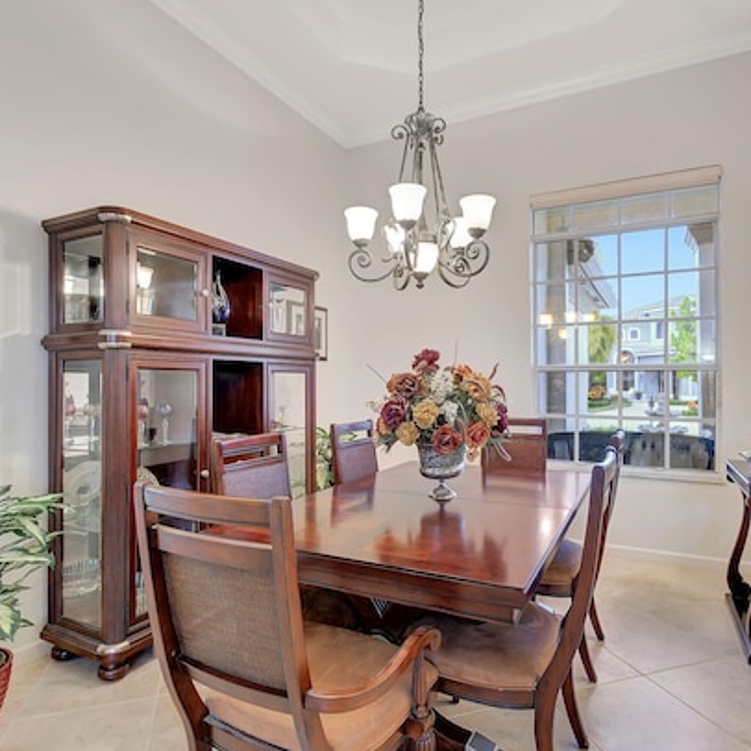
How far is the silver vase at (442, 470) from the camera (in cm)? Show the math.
Edges: (438, 450), (439, 503)
Physical span: about 21.3 cm
Apparent span = sqrt((439 - 438)^2 + (503 - 450)^2) = 53 px
Focal length: about 530 px
Distance = focal length * physical span / apparent span = 530 * 21.3 / 53 = 213.0 cm
